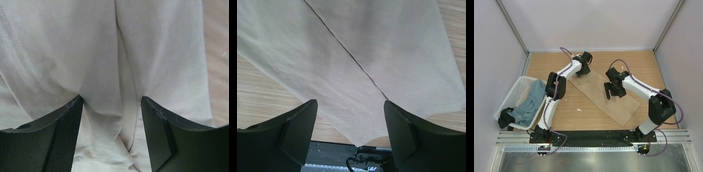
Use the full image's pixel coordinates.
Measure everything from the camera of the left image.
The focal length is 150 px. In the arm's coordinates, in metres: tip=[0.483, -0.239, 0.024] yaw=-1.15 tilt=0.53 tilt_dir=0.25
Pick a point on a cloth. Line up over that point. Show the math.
Cloth: pixel (153, 46)
Spot straight below the gripper: (112, 99)
Offset right in the image ≈ 0.039 m
Offset up in the image ≈ 0.052 m
Image right, in the arm's axes = (cos(yaw), sin(yaw)) = (cos(-1.15), sin(-1.15)) = (0.408, -0.913)
Image up, in the arm's axes = (-sin(yaw), cos(yaw)) = (0.913, 0.408)
Move = offset right × image right + offset up × image up = 0.039 × (0.408, -0.913) + 0.052 × (0.913, 0.408) = (0.063, -0.014) m
Goal = tip + move = (0.483, -0.239) + (0.063, -0.014) = (0.546, -0.253) m
Distance to move = √(0.063² + (-0.014)²) = 0.065 m
Lined up already (within 0.02 m)? 0.065 ≥ 0.02, so no
